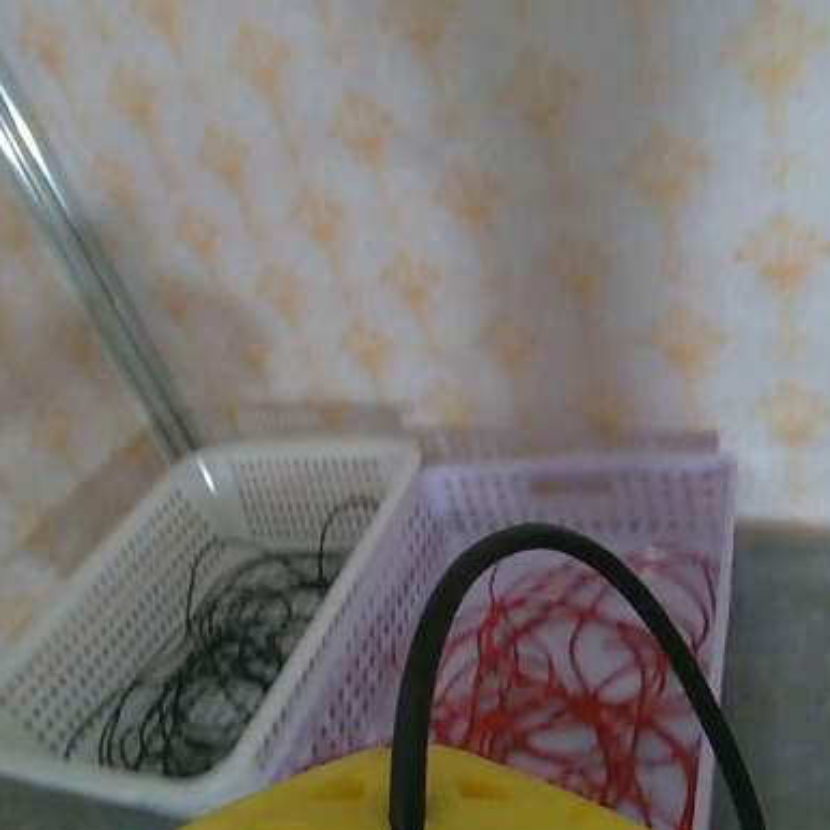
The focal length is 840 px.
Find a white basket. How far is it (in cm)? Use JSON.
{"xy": [269, 493], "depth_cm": 79.2}
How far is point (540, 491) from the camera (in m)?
0.679
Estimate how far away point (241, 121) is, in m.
0.666
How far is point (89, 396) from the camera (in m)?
0.870
